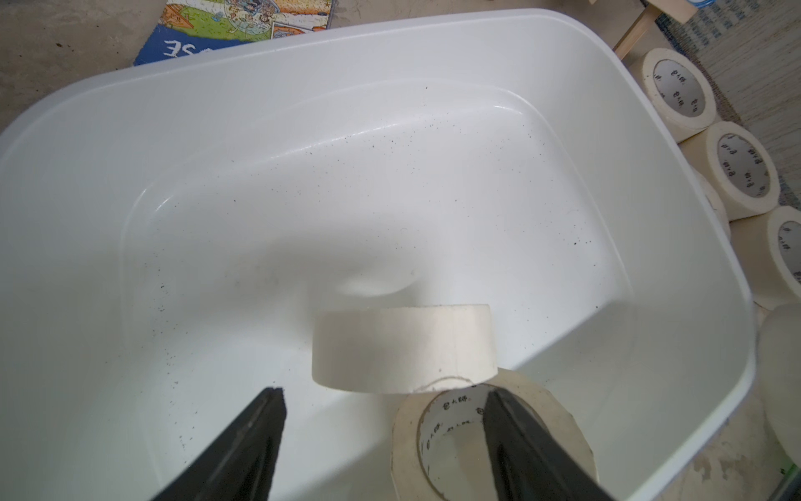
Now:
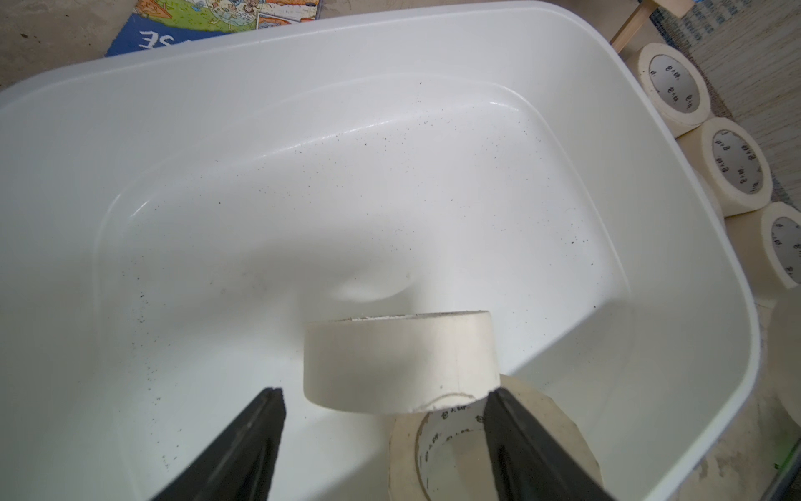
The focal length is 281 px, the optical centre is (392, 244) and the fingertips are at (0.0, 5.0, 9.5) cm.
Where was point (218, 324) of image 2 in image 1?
[232, 314]
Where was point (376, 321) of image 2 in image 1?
[381, 310]
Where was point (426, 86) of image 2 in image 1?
[432, 90]
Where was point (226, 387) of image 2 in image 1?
[239, 373]
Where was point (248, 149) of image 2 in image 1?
[262, 150]
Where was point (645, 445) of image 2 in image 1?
[641, 440]
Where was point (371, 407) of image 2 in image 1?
[374, 387]
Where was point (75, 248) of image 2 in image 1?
[102, 241]
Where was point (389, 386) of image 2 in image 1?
[391, 368]
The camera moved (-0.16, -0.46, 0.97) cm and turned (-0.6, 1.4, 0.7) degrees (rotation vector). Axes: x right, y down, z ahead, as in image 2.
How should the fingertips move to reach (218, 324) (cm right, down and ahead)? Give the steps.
Same point in image 1: (232, 314)
Lens distortion: small
Without the rotation = (232, 314) rotated by (0.6, -1.4, -0.7) degrees = (224, 314)
Parallax in y = 314 - 324 = -10 px
Pixels from centre = 314 - 244 = 70 px
Depth = (focal length · move down - pixels from centre · move ahead) / parallax = (281 · (-0.46) - 70 · 0.97) / (-10) = (-129.26 - 67.9) / (-10) = -197.16 / (-10) = 19.7 cm
Right of the camera ≈ -12.2 cm
Down from the camera ≈ 5.3 cm
From the fingertips = (right, down, depth) - fingertips = (-12.2, 5.3, 19.7) - (0.0, 5.0, 9.5) = (-12.2, 0.3, 10.2) cm
Between the fingers? no
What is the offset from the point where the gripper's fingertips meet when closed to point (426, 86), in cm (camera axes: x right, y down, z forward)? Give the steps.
Same point in image 1: (432, 90)
Lens distortion: small
Without the rotation = (432, 90) rotated by (0.6, -1.4, -0.7) degrees = (423, 86)
Parallax in x = 423 - 426 = -3 px, too small to triangulate
Depth ≈ 24.5 cm
Right of the camera ≈ 3.0 cm
Down from the camera ≈ -12.9 cm
From the fingertips = (right, down, depth) - fingertips = (3.0, -12.9, 24.5) - (0.0, 5.0, 9.5) = (3.0, -17.9, 15.0) cm
Between the fingers? no
